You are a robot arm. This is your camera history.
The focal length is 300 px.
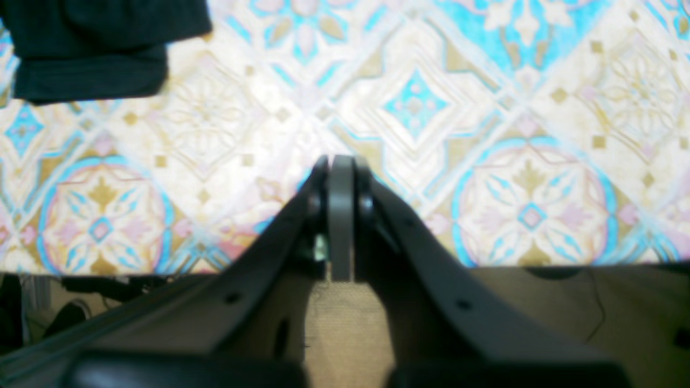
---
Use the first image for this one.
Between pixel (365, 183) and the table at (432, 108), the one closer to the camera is pixel (365, 183).
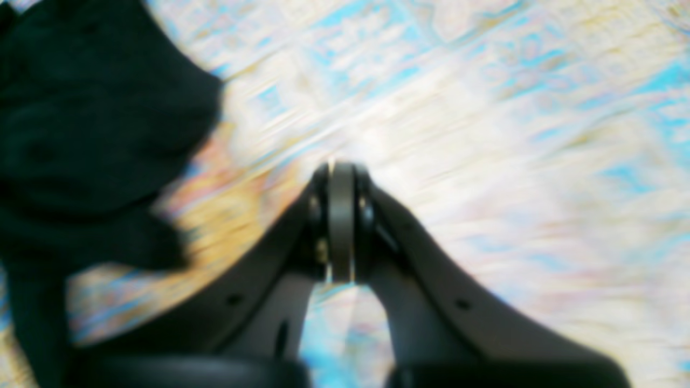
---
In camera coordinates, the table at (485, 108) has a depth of 20cm.
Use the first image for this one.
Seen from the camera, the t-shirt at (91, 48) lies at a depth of 18cm.
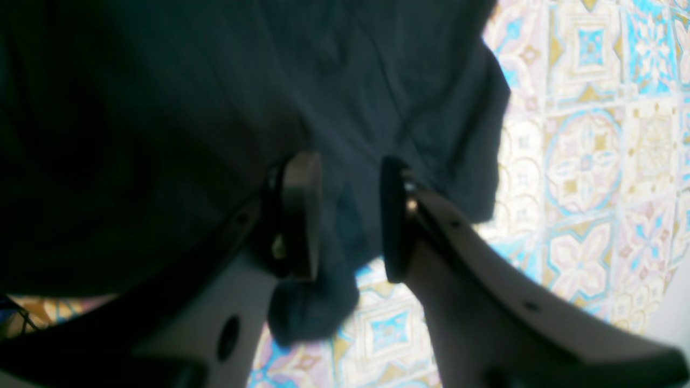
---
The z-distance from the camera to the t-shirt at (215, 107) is 14cm.
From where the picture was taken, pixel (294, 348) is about 19cm away.
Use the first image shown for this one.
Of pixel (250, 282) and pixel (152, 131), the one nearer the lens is pixel (250, 282).
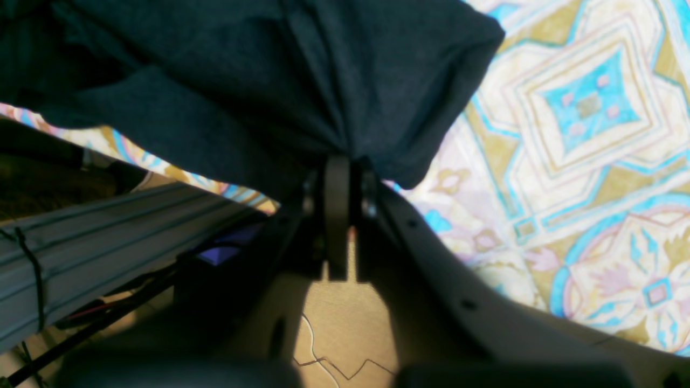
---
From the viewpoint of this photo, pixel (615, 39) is 11cm away.
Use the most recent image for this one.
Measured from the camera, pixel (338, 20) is 11cm away.
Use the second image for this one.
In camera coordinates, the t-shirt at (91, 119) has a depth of 23cm.
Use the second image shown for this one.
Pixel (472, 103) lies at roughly 20cm from the camera.
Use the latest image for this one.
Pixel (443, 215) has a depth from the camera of 14cm.
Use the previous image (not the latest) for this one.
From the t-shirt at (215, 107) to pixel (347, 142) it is 7cm.
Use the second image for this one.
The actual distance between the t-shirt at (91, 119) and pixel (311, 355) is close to 24cm.
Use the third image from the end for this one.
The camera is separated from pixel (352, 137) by 21cm.
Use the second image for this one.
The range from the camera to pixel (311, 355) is 18cm.
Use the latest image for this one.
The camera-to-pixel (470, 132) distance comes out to 13cm.
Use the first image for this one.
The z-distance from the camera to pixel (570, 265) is 16cm.
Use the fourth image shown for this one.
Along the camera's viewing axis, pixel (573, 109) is 12cm out.
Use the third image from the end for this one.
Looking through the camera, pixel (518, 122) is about 20cm away.
